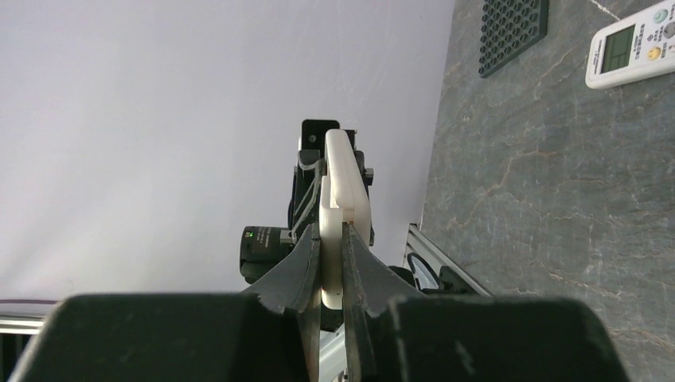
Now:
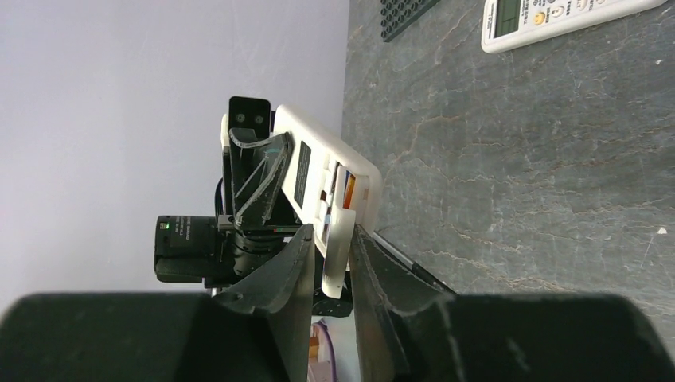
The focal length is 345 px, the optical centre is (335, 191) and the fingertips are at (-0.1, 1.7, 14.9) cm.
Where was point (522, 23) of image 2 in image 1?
[634, 58]
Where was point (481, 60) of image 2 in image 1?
[585, 95]
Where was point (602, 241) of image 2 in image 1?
out of view
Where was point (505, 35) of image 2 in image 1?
[614, 70]
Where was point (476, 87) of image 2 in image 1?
[578, 122]
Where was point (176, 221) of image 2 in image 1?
[258, 231]
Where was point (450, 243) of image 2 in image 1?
[538, 282]
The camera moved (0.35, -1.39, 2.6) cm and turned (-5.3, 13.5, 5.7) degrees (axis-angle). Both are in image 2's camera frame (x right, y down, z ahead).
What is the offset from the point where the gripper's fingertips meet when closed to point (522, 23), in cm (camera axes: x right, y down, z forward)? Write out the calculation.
In image 1: (634, 58)
Lens distortion: small, but there's too little parallax to triangulate reliably
Depth by eye ≈ 25.6 cm
Right of the camera ≈ 14.0 cm
Down from the camera ≈ -12.6 cm
Offset = (right, down, depth) − fingertips = (14.0, -12.6, 25.6) − (-0.1, 1.7, 14.9) = (14.1, -14.3, 10.7) cm
Would the fingertips close on that exact spot? no
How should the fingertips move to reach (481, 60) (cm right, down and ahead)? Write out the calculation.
In image 1: (585, 95)
Lens distortion: small
Corrected for the turn = (585, 95) rotated by (5.3, -13.5, -5.7) degrees = (472, 55)
Parallax in x = 472 − 481 = -9 px, too small to triangulate
Depth by eye ≈ 32.6 cm
Right of the camera ≈ 13.9 cm
Down from the camera ≈ -12.5 cm
Offset = (right, down, depth) − fingertips = (13.9, -12.5, 32.6) − (-0.1, 1.7, 14.9) = (14.0, -14.2, 17.7) cm
Would the fingertips close on that exact spot? no
